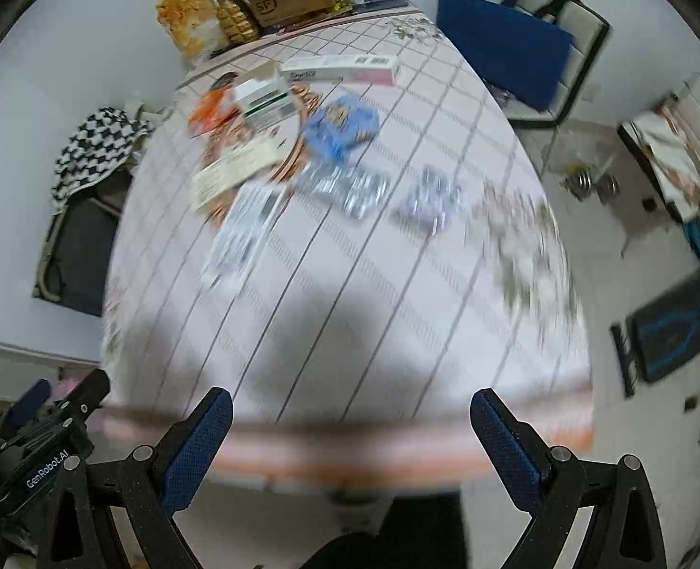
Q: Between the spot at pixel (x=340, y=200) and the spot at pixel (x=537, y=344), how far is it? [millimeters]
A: About 260mm.
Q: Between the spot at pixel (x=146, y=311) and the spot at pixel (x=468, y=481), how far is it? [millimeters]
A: About 461mm.
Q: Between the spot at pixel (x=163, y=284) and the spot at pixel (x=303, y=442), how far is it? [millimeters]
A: About 291mm.
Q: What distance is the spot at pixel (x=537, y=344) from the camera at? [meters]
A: About 0.237m.
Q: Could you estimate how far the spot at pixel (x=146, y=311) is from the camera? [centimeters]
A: About 35.7cm.
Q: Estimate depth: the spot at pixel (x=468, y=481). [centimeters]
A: About 21.4cm.
